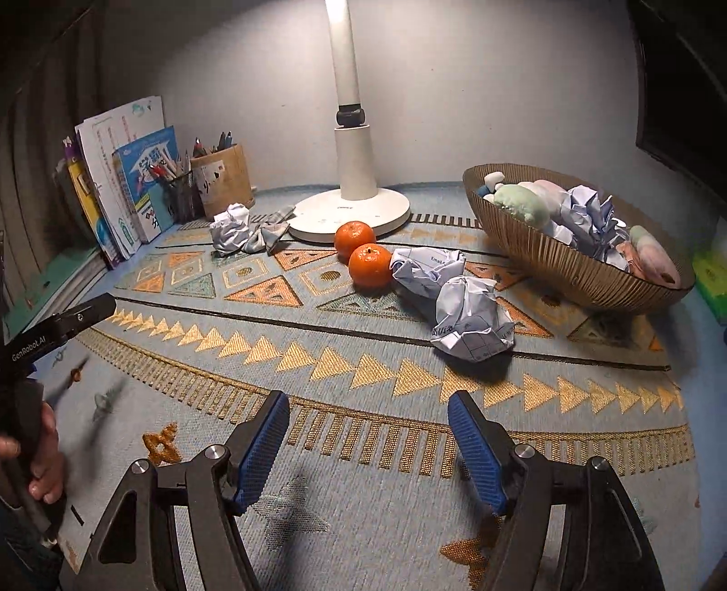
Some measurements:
**The spot at x=271, y=540 vs the spot at x=485, y=399, which is nearer the lens?**
spot at x=271, y=540

**Distance of the spot at x=325, y=305 from the lens? Answer in cm. Leave out the unit.**
22.3

**Between the spot at x=429, y=448 and the spot at x=466, y=537, which is at greater depth?**
spot at x=429, y=448

**Tell me how far into the scene the spot at x=246, y=528 sits, measured from the camera. Answer in cm. Leave out the unit.**
10.5

**Tell me how far into the scene the spot at x=301, y=236 sits, measured from the camera. Answer in cm. Leave out the unit.**
29.9

**Measure the straight-line distance from the spot at x=246, y=528 to the spot at x=271, y=540. Answer in cm. Leave out the unit.**
1.5

**Length of the straight line joining the spot at x=485, y=399 and the spot at x=301, y=236? Answer in cm. Leave out the unit.**
25.1

**How long would a straight line from the spot at x=325, y=305 to the spot at x=466, y=537 be? Answer in cm. Leave out the unit.**
18.8

